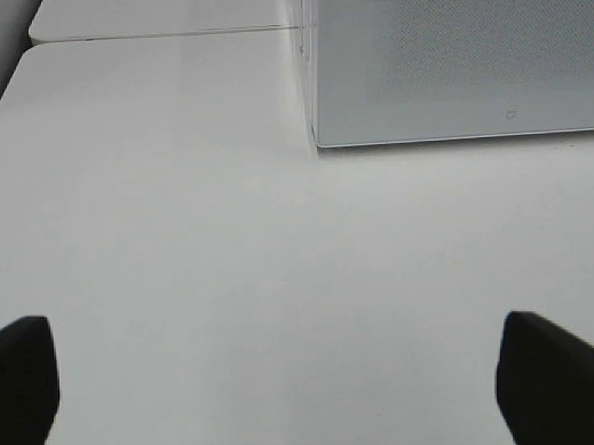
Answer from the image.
Prompt: Give me the range from the camera to the point at column 184, row 159. Measure in inches. Just the number.
Response: 20.3

Prompt: Give me the range from the camera to the bare white table at column 202, row 221. Measure in inches. Just the number.
Response: 18.4

Prompt: Give me the range from the camera to the point at column 496, row 197. Measure in inches. Just the number.
Response: 18.4

Prompt: Give me the range from the camera to the point at column 345, row 105. Measure in inches. Just the number.
Response: 18.1

Prompt: Give me the range from the camera to the point at column 375, row 207. Measure in inches. Just the number.
Response: 18.4

Prompt: Give me the range from the camera to the point at column 142, row 128. Measure in inches. Just the number.
Response: 21.6

Prompt: How far do you reckon the point at column 496, row 197 is from the bare white table at column 202, row 221? Measure in inches. Just the number.
Response: 9.5

Prompt: How far is the point at column 133, row 381 from where the picture was taken? Measure in inches. Just the number.
Response: 14.9

